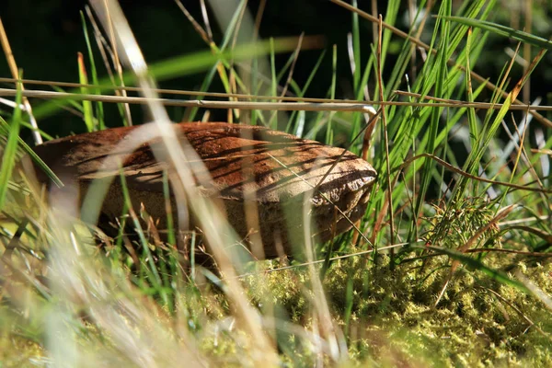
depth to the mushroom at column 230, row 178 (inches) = 14.5
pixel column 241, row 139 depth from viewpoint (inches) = 15.6
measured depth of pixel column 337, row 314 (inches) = 14.6
